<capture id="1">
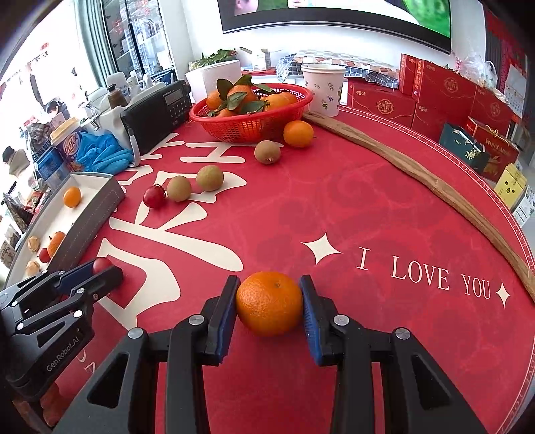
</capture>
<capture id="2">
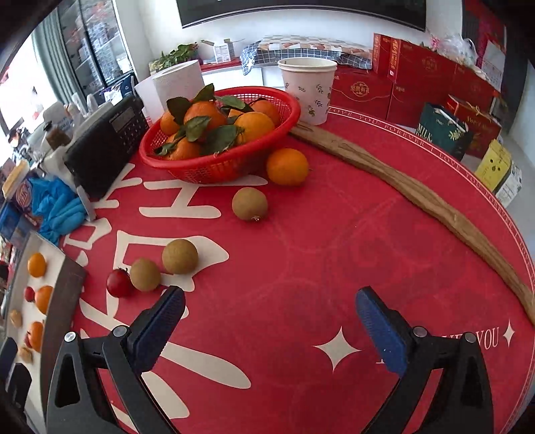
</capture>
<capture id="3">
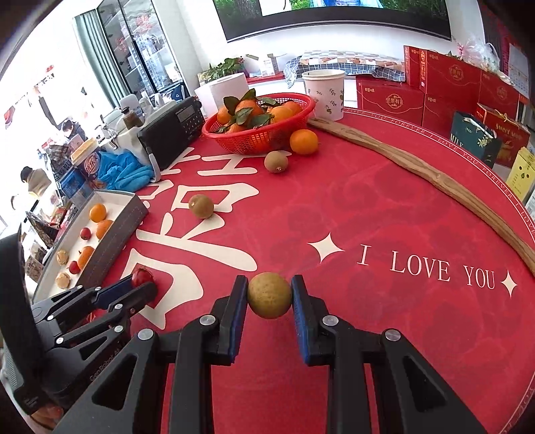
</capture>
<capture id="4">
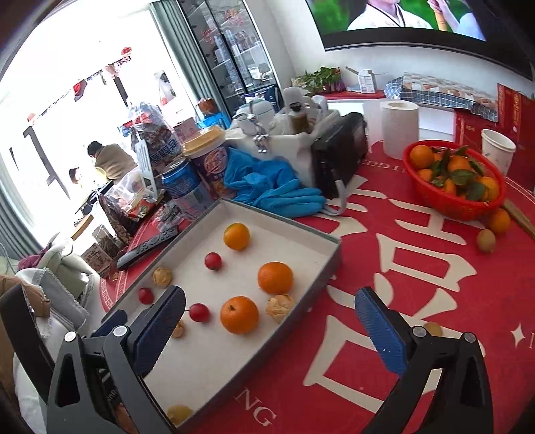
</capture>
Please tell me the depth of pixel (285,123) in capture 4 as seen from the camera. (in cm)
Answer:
26.4 cm.
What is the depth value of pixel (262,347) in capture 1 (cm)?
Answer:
10.8 cm.
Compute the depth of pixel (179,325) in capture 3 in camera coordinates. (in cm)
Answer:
14.5 cm.
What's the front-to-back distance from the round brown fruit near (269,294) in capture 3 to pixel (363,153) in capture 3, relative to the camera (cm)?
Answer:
12.5 cm.
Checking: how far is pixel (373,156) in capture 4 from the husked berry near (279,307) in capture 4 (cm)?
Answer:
33.0 cm.
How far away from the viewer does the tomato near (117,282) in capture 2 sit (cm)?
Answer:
12.6 cm.
